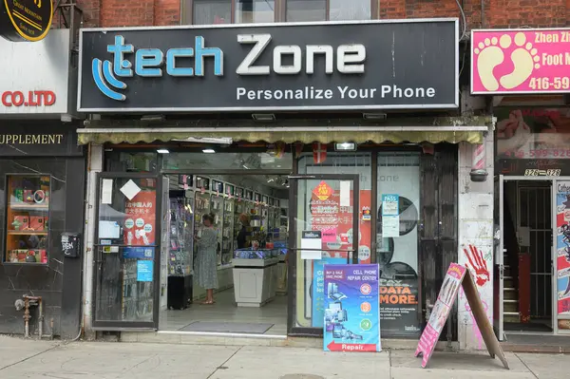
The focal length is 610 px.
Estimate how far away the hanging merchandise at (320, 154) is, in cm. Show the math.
Edge pixels: (319, 142), (320, 163)
Real size ~ 30.9 cm
Size in pixels = sqrt((320 - 319)**2 + (163 - 142)**2) = 21 px
Depth = focal length * real size / size in pixels = 610 * 30.9 / 21 = 897.6 cm
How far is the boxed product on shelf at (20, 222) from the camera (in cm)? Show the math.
Edge pixels: (11, 222), (29, 222)
Real size ~ 27.8 cm
Size in pixels = 29 - 11 = 18 px
Depth = focal length * real size / size in pixels = 610 * 27.8 / 18 = 942.1 cm
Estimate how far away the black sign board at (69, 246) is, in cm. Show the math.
Edge pixels: (70, 232), (70, 257)
Real size ~ 37.1 cm
Size in pixels = 257 - 232 = 25 px
Depth = focal length * real size / size in pixels = 610 * 37.1 / 25 = 905.2 cm
